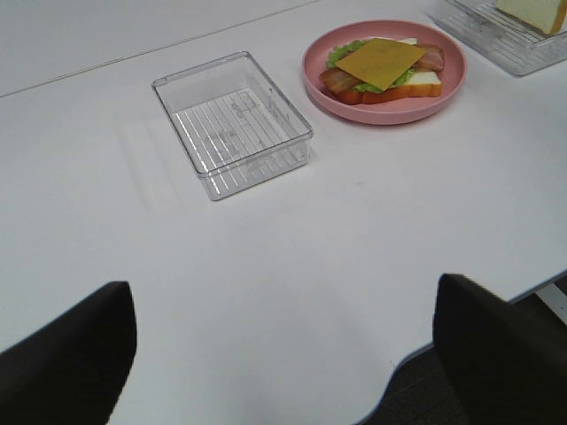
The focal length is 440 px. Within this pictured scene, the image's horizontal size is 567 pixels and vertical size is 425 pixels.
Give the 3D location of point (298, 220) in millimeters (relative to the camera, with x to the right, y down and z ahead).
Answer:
(17, 28, 449)

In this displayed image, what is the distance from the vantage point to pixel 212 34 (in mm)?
708

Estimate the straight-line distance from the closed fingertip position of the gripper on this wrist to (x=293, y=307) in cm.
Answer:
27.4

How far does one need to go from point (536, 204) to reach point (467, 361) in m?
0.40

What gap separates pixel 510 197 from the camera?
0.45 metres

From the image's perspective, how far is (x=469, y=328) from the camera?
0.333ft

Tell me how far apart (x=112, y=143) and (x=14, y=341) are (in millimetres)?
252

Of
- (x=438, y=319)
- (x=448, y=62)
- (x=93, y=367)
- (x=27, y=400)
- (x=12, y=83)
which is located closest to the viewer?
(x=27, y=400)

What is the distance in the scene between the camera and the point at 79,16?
2.557ft

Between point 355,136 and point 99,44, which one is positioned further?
point 99,44

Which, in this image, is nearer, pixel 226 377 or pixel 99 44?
pixel 226 377

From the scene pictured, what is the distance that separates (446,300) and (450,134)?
1.455 ft

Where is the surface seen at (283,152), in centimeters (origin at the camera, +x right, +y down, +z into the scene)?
(0.1, -4.4, 47.2)

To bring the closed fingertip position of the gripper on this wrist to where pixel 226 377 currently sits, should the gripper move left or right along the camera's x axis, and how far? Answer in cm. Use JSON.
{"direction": "left", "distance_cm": 4.4}

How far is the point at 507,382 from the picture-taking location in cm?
8.8

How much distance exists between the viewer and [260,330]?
0.37 meters

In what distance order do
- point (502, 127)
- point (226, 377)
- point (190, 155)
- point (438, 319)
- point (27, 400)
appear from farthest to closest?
point (502, 127), point (190, 155), point (226, 377), point (438, 319), point (27, 400)

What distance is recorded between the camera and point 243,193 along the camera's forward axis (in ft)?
1.57

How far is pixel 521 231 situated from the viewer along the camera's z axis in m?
0.42

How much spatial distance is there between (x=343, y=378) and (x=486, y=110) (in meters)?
0.37

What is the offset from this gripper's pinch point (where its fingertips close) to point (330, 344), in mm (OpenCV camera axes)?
(41, 93, 241)

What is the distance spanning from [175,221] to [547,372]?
0.41 m

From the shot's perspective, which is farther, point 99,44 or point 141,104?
point 99,44

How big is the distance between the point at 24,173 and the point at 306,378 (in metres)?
0.41

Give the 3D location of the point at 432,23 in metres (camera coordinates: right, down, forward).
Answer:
(0.233, -0.262, 0.681)

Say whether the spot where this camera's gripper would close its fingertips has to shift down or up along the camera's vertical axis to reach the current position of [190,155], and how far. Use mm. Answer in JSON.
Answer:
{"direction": "up", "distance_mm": 72}

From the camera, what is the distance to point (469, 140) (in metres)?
0.51
